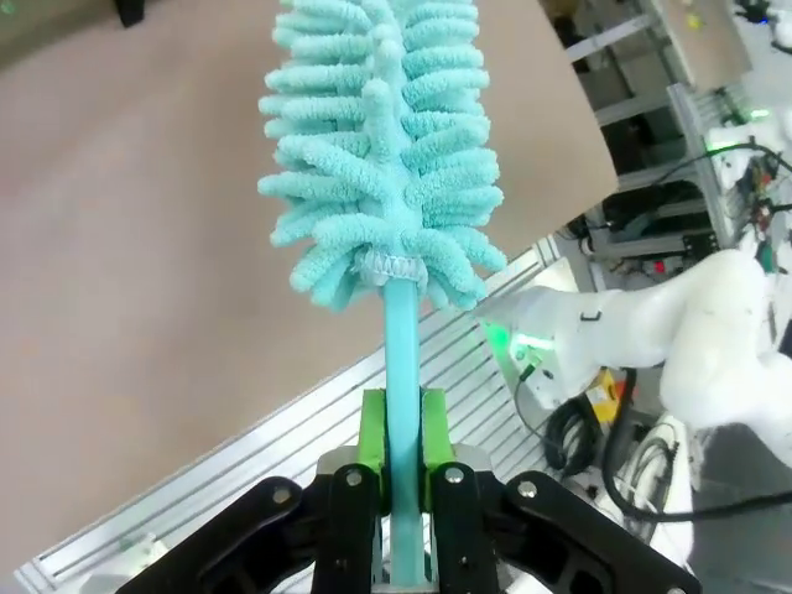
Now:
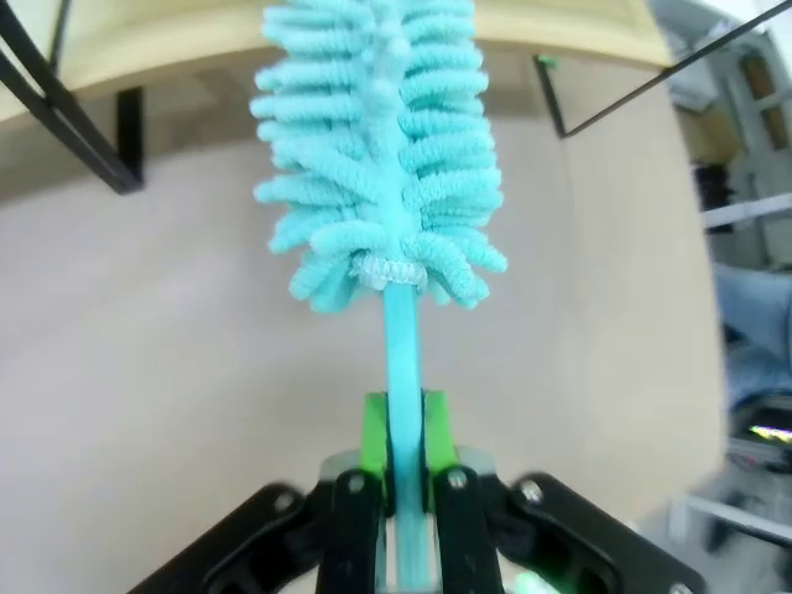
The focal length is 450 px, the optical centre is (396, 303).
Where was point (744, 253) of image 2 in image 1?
[606, 88]
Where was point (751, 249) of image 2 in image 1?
[613, 85]
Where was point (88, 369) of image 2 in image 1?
[116, 156]
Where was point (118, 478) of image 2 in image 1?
[154, 241]
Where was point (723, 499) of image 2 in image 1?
hidden
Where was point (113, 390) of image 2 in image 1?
[141, 165]
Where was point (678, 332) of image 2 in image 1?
[547, 81]
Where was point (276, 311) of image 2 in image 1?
[259, 80]
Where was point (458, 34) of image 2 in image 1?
moved
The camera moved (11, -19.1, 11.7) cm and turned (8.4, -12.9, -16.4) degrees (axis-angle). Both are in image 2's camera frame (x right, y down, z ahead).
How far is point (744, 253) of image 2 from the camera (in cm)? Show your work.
In image 1: (606, 88)
Lens distortion: too large to triangulate
Depth ≈ 174.9 cm
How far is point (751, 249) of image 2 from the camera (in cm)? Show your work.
In image 1: (613, 85)
Lens distortion: too large to triangulate
Depth ≈ 178.2 cm
